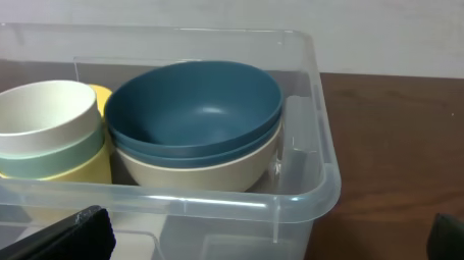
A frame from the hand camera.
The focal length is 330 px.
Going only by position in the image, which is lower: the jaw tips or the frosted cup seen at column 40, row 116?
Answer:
the jaw tips
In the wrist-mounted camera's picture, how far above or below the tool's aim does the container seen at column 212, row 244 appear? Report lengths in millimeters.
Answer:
68 down
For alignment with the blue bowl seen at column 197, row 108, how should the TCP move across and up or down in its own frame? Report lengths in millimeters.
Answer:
80 left, 78 down
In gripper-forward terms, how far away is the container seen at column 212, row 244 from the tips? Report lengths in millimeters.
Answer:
64
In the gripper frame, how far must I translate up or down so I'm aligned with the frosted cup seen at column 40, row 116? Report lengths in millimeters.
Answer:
35 down
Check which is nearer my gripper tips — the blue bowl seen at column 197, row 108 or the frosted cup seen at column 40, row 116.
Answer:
frosted cup
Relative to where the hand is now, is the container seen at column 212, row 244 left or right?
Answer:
left
